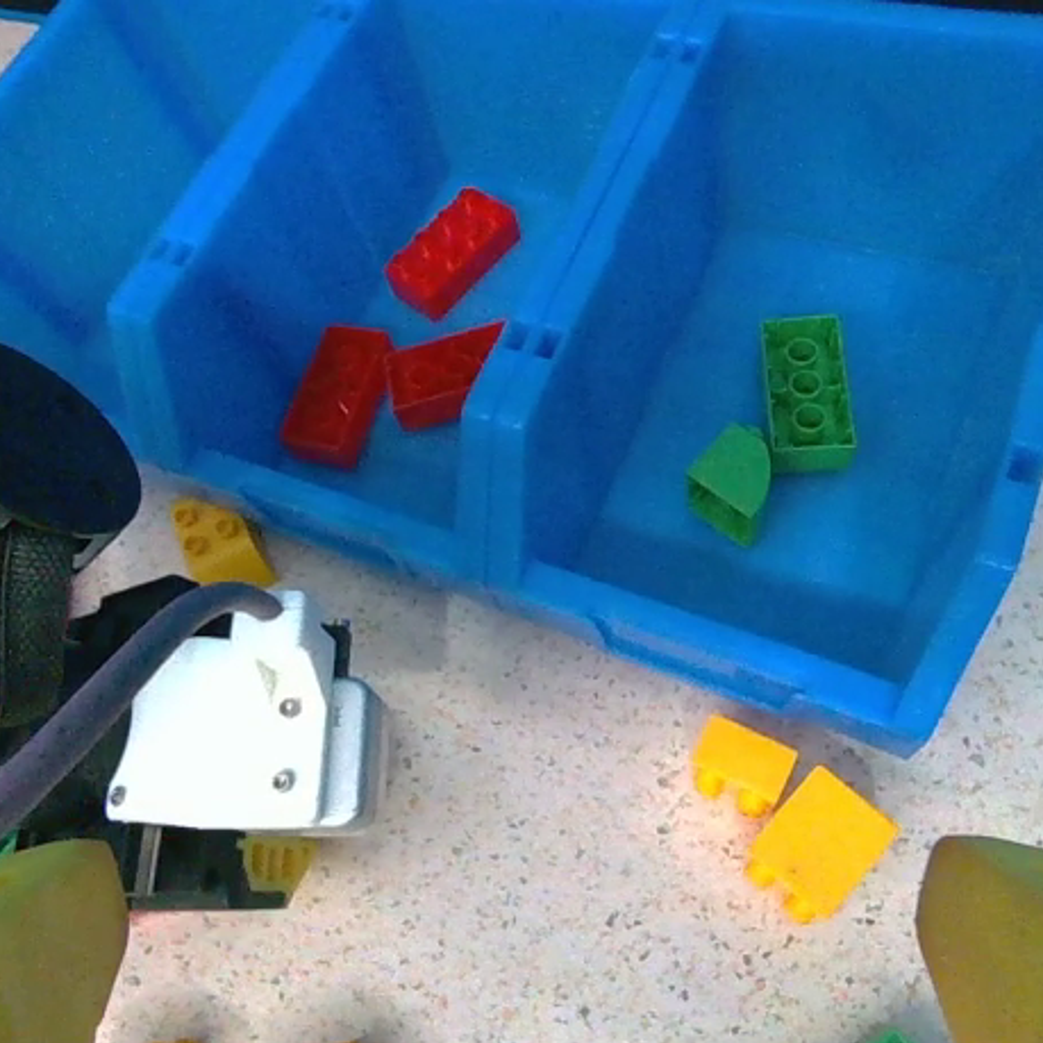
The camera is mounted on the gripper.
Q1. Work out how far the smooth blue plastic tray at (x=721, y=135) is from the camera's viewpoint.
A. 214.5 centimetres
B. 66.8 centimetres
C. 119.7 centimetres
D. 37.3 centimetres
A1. D

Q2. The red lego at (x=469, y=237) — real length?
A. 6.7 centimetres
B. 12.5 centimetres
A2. A

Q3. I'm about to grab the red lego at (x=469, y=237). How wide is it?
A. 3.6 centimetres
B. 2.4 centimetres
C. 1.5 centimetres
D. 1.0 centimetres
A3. A

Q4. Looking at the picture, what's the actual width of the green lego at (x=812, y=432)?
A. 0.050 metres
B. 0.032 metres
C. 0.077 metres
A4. B

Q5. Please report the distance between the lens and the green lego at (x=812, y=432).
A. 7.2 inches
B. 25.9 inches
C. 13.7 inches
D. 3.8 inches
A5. C

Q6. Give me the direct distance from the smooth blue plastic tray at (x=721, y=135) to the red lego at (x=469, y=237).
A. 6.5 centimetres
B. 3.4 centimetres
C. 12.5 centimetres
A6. C

